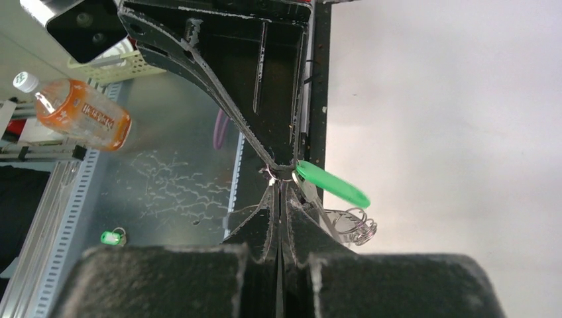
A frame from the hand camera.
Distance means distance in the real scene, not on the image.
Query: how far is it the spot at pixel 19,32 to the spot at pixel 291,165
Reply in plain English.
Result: 1468 millimeters or so.
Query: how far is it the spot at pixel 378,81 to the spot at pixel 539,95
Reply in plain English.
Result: 242 millimeters or so.
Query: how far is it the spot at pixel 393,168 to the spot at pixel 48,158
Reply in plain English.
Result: 734 millimeters or so.
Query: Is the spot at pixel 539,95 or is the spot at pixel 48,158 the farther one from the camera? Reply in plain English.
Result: Farther: the spot at pixel 48,158
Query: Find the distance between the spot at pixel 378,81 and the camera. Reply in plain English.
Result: 519 millimeters.
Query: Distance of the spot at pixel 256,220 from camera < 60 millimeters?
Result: No.
